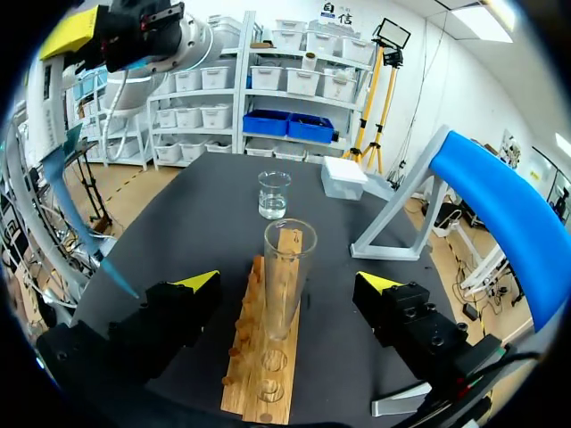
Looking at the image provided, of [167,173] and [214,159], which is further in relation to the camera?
[167,173]

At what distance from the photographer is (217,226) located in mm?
353

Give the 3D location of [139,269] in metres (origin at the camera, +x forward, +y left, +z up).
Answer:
(0.236, 0.258, -0.107)

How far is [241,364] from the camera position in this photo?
0.155m

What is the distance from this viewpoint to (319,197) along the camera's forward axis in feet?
1.583

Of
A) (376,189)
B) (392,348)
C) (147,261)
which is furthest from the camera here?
(376,189)

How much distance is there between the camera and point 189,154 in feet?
6.177

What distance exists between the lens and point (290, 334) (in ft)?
0.456

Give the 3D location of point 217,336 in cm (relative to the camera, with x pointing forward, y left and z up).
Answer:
(18.9, 9.3, -16.7)

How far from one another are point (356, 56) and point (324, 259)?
5.709ft

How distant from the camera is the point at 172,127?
5.680ft

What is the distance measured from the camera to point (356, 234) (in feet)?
1.256

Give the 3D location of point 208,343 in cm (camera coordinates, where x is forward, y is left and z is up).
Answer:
(17.8, 10.4, -17.4)

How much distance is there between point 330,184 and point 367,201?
12.4 centimetres

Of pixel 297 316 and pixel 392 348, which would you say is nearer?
pixel 297 316

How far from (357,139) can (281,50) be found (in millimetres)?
1073

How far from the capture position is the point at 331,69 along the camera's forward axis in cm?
126.7

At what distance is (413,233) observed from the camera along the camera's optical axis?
0.406m

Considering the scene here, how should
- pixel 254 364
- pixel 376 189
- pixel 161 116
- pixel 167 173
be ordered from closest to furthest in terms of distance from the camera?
1. pixel 254 364
2. pixel 376 189
3. pixel 161 116
4. pixel 167 173

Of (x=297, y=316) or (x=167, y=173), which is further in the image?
(x=167, y=173)

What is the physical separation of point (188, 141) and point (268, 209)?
2208mm

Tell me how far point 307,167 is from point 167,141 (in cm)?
241.0

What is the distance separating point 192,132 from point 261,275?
6.382 ft
